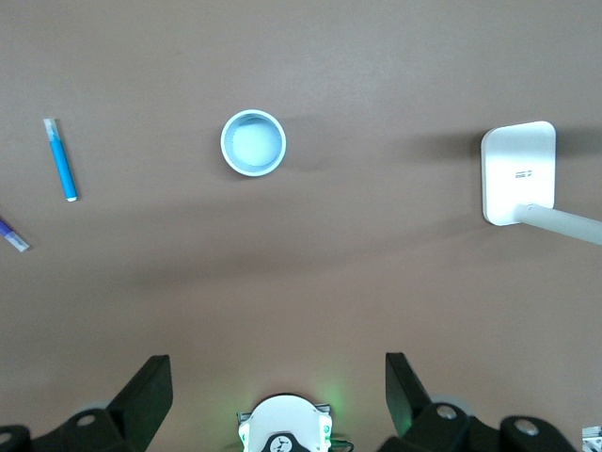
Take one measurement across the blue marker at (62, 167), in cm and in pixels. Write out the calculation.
True size ≈ 13.2 cm
Opposite edges: (48, 118), (72, 201)
Size in the image = √((72 − 48)² + (201 − 118)²) = 86 px
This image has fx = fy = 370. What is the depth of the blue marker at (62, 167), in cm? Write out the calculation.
Distance = focal length × true size / size in the image = 370 × 13.2 / 86 = 56.8 cm
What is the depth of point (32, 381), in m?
0.69
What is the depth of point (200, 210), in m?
0.62
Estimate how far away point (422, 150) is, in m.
0.61
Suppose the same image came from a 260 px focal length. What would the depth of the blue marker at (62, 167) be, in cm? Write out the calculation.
Distance = focal length × true size / size in the image = 260 × 13.2 / 86 = 39.9 cm
